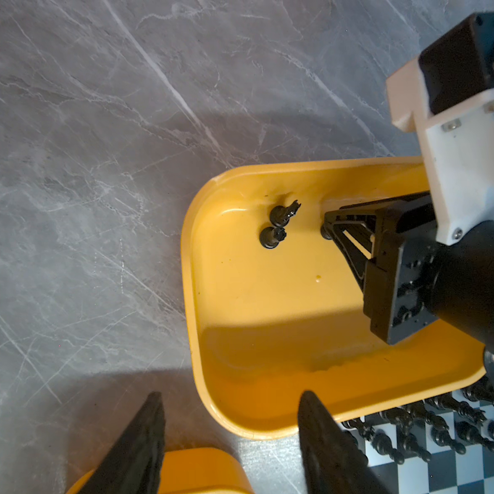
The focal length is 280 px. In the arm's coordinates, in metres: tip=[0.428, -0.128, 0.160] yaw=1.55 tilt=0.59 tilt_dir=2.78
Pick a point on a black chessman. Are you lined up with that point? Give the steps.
Black chessman: at (468, 431)
Going straight down, the gripper lands at: (203, 348)
Offset right in the picture ~ 0.253 m
Offset up in the picture ~ -0.098 m
Picture right, in the arm's axes = (cos(yaw), sin(yaw)) = (cos(1.55), sin(1.55)) = (0.021, 1.000)
Picture up, in the arm's axes = (-sin(yaw), cos(yaw)) = (-1.000, 0.021)
Move = offset right * picture right + offset up * picture up = 0.253 * (0.021, 1.000) + (-0.098) * (-1.000, 0.021) = (0.103, 0.251) m
Target = tip + move = (0.428, -0.128) + (0.103, 0.251) = (0.531, 0.123) m
Length of the move = sqrt(0.103**2 + 0.251**2) = 0.271 m
Lined up (within 0.02 m)? 0.271 >= 0.02, so no
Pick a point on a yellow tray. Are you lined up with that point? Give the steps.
Yellow tray: at (277, 322)
Going straight down, the gripper lands at: (203, 348)
Offset right in the picture ~ 0.072 m
Offset up in the picture ~ 0.001 m
Picture right, in the arm's axes = (cos(yaw), sin(yaw)) = (cos(1.55), sin(1.55)) = (0.021, 1.000)
Picture up, in the arm's axes = (-sin(yaw), cos(yaw)) = (-1.000, 0.021)
Move = offset right * picture right + offset up * picture up = 0.072 * (0.021, 1.000) + 0.001 * (-1.000, 0.021) = (0.001, 0.072) m
Target = tip + move = (0.428, -0.128) + (0.001, 0.072) = (0.429, -0.056) m
Length of the move = sqrt(0.001**2 + 0.072**2) = 0.072 m
Lined up (within 0.02 m)? 0.072 >= 0.02, so no
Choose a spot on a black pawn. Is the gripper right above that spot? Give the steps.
Black pawn: at (442, 440)
Going straight down, the gripper lands at: (203, 348)
Offset right in the picture ~ 0.220 m
Offset up in the picture ~ -0.099 m
Picture right, in the arm's axes = (cos(yaw), sin(yaw)) = (cos(1.55), sin(1.55)) = (0.021, 1.000)
Picture up, in the arm's axes = (-sin(yaw), cos(yaw)) = (-1.000, 0.021)
Move = offset right * picture right + offset up * picture up = 0.220 * (0.021, 1.000) + (-0.099) * (-1.000, 0.021) = (0.104, 0.218) m
Target = tip + move = (0.428, -0.128) + (0.104, 0.218) = (0.532, 0.090) m
Length of the move = sqrt(0.104**2 + 0.218**2) = 0.242 m
Lined up (within 0.02 m)? 0.242 >= 0.02, so no
